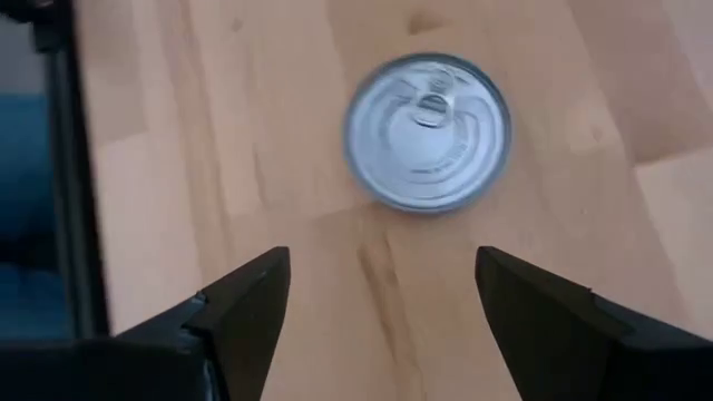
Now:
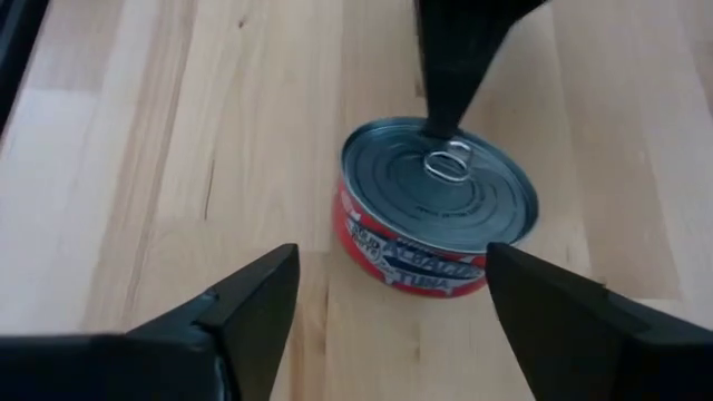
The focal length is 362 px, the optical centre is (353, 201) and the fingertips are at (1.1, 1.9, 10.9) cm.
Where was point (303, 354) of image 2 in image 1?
[382, 287]
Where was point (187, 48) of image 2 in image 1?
[200, 64]
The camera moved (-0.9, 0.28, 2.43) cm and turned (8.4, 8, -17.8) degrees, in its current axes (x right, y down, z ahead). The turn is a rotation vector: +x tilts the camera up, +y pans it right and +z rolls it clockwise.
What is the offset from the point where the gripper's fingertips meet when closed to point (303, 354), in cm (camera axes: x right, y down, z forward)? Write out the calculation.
Match in image 1: (382, 287)
Lens distortion: small, but the shift is too small to rely on once the turn is undone
Depth ≈ 17.7 cm
Right of the camera = (x − centre x) × depth / focal length = (303 − 353) × 17.7 / 362 = -2.4 cm
Down from the camera = (y − centre y) × depth / focal length = (354 − 201) × 17.7 / 362 = 7.5 cm
From the fingertips = (right, down, depth) − fingertips = (-2.4, 7.5, 17.7) − (1.1, 1.9, 10.9) = (-3.5, 5.6, 6.8) cm
Would the fingertips close on that exact spot? no
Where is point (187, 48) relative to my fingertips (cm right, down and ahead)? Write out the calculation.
Match in image 1: (200, 64)
Lens distortion: small
Corrected for the turn = (200, 64) rotated by (-8.4, -8, 17.8) degrees = (190, 67)
Disparity in y = 67 − 48 = 19 px
Pixels from centre = 67 − 201 = -134 px
Depth = (focal length × move down − pixels from centre × move ahead) / disparity = (362 × 0.28 − (-134) × 2.43) / 19 = (101.36 − (-325.62)) / 19 = 426.98 / 19 = 22.5 cm
Right of the camera = (x − centre x) × depth / focal length = (187 − 353) × 22.5 / 362 = -10.3 cm
Down from the camera = (y − centre y) × depth / focal length = (48 − 201) × 22.5 / 362 = -9.5 cm
From the fingertips = (right, down, depth) − fingertips = (-10.3, -9.5, 22.5) − (1.1, 1.9, 10.9) = (-11.4, -11.4, 11.6) cm
Would the fingertips close on that exact spot? no
